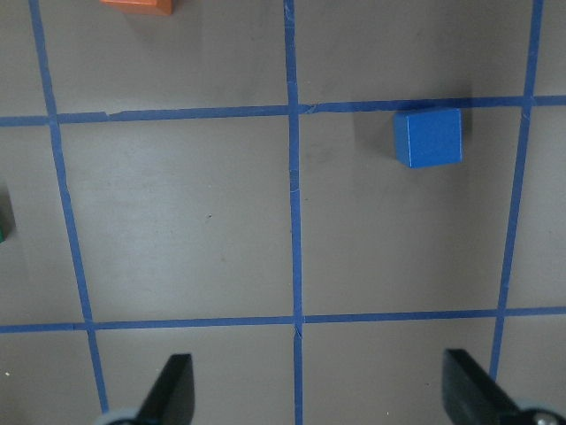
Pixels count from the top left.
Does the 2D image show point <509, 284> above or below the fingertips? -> In the 2D image, point <509, 284> is above the fingertips.
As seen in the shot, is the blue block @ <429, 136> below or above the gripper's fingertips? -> The blue block @ <429, 136> appears above the gripper's fingertips in the shot.
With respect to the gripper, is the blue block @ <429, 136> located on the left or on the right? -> Going by the photo, right.
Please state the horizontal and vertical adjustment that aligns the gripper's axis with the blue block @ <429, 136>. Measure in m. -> It's 0.119m to the right and 0.107m up.
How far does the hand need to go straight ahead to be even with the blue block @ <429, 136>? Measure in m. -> Approximately 0.224m.
